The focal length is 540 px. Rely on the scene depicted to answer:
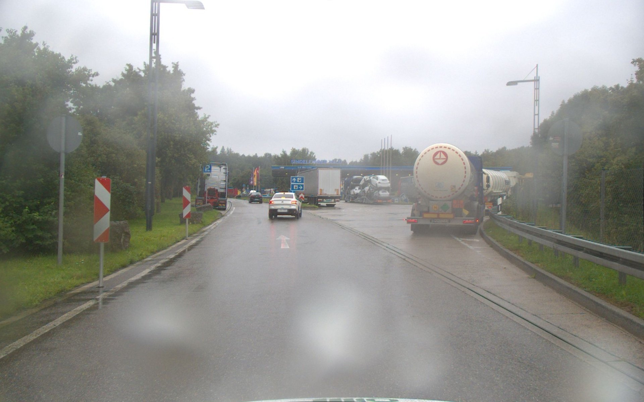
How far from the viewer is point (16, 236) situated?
1144 cm

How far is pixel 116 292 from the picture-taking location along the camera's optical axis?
872cm

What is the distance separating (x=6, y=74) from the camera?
12175mm

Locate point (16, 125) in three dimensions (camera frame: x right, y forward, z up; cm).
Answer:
(-637, 1109, 141)

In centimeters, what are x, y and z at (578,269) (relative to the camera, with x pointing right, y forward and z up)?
(442, 953, -120)

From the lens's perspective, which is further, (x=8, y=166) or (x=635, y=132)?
(x=635, y=132)

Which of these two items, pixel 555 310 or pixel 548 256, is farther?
pixel 548 256

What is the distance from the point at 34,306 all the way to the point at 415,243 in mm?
11582

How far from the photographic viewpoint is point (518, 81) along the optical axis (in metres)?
34.5

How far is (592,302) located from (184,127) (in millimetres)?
26245

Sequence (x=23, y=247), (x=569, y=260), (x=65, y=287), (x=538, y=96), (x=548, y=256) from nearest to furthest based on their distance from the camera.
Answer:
(x=65, y=287) < (x=569, y=260) < (x=548, y=256) < (x=23, y=247) < (x=538, y=96)

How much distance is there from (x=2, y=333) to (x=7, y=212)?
6.27m

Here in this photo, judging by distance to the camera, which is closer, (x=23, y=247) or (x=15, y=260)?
(x=15, y=260)

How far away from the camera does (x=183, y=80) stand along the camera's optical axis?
39.7 meters

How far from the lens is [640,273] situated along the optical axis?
6.73 meters

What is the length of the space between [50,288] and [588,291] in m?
7.91

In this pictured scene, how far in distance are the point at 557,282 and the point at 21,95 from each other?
1071 cm

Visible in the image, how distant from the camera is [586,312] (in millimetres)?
7062

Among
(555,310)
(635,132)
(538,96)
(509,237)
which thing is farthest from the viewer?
(538,96)

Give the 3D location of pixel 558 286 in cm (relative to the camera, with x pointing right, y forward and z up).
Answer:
(373, 874, -136)

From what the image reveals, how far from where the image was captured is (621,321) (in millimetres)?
6514

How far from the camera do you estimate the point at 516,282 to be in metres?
9.43

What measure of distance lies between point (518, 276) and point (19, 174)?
424 inches
